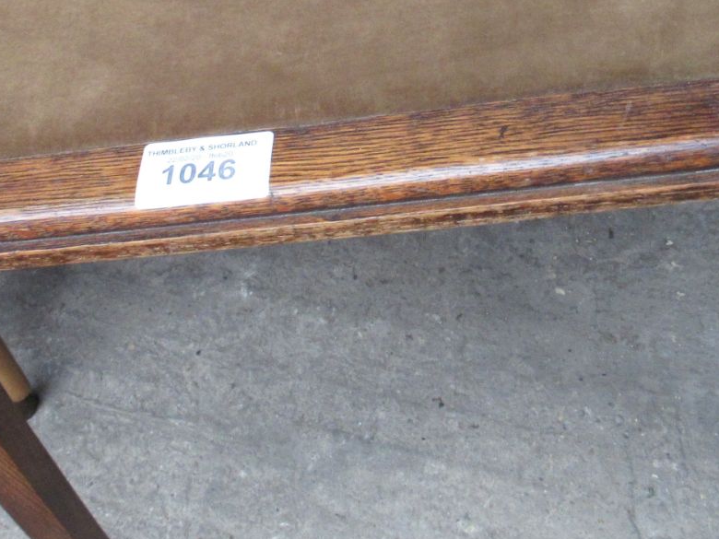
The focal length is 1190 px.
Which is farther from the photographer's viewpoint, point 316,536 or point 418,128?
point 316,536

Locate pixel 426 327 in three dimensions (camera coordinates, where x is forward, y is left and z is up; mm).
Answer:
(1636, -90, -76)

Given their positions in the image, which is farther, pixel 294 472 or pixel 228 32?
pixel 294 472

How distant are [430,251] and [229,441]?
15.6 inches

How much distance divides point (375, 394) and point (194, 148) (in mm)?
909

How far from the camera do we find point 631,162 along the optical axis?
67 cm

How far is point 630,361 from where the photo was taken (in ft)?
5.07

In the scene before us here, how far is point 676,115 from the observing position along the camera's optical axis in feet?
2.19

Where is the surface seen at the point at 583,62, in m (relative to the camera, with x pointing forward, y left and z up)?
(0.70, -0.13, 0.12)

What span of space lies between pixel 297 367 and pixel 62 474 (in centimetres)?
44

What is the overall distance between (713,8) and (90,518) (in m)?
0.87

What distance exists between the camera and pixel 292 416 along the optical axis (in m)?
1.58

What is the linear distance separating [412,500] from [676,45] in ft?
2.90

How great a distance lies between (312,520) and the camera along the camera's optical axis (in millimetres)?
1479

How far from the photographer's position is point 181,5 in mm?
791

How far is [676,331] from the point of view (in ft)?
5.12

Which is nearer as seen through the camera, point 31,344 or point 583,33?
point 583,33

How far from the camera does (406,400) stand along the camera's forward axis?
1566mm

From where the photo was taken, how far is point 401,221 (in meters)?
0.69

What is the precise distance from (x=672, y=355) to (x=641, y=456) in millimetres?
153

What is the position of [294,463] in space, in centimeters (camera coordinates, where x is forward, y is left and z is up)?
(153, 8, -24)
